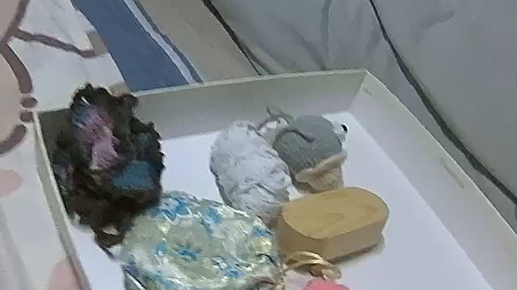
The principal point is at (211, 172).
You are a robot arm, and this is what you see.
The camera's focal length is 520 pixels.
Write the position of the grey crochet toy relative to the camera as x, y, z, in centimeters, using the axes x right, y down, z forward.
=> 7.9, -4.4, 38.4
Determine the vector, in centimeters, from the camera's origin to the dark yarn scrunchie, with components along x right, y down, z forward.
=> -6.0, -2.5, 31.9
